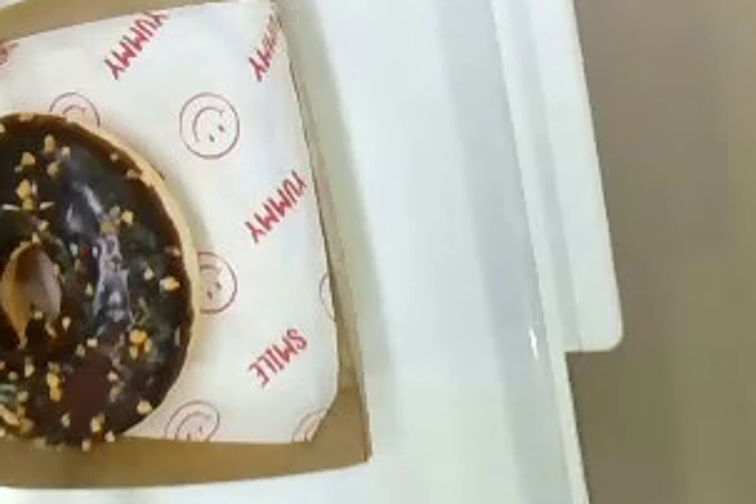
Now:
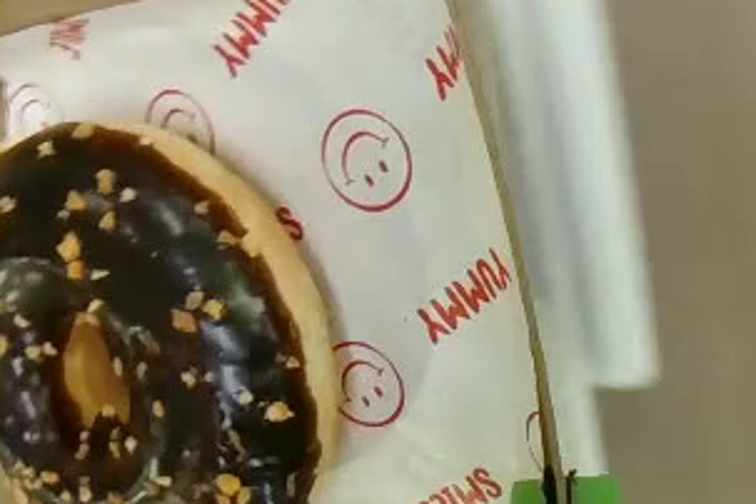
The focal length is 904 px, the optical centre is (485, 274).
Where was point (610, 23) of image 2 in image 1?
[592, 36]
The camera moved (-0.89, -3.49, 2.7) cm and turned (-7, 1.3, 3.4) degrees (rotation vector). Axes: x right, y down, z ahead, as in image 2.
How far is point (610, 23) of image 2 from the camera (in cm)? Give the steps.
Same point in image 1: (592, 36)
Lens distortion: too large to triangulate
Estimated depth ≈ 18.8 cm
